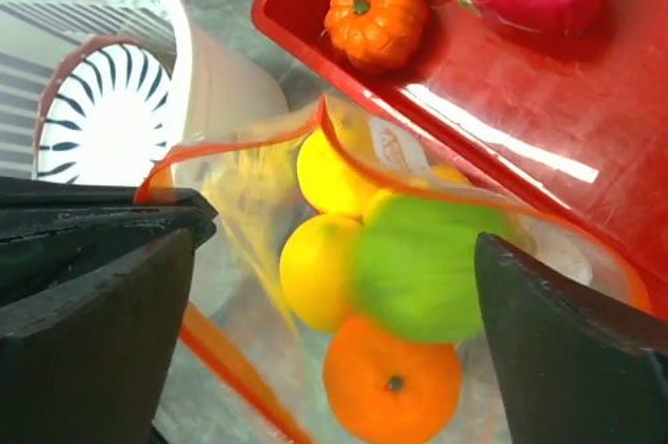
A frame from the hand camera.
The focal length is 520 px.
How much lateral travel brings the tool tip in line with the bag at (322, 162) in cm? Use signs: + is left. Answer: +1.3
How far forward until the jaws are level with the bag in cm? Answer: 13.5
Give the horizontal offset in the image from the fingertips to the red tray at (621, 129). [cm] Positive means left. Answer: -18.7
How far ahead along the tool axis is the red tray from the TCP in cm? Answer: 16.8
